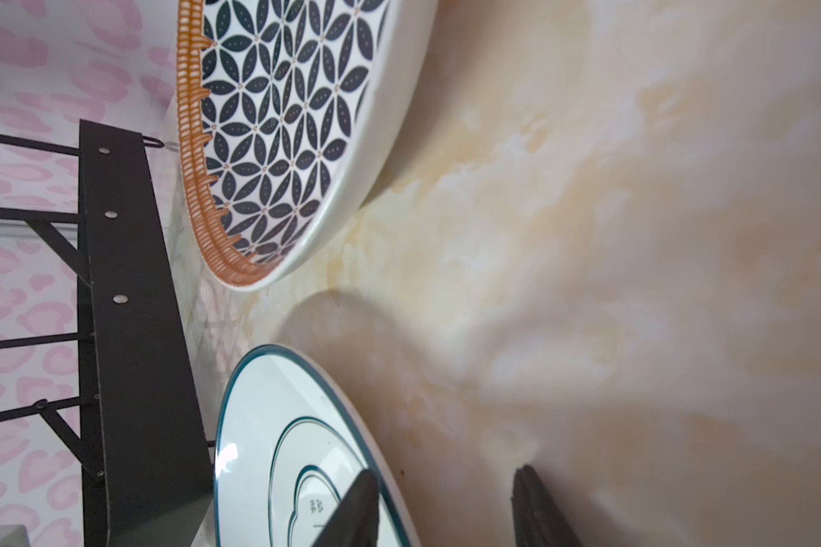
Is the teal-lettered plate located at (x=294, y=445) found on the right side of the jaws from the camera's view?
Answer: No
What is the distance between the camera and the teal-lettered plate? (in centimeters) Digits only.
Answer: 18.2
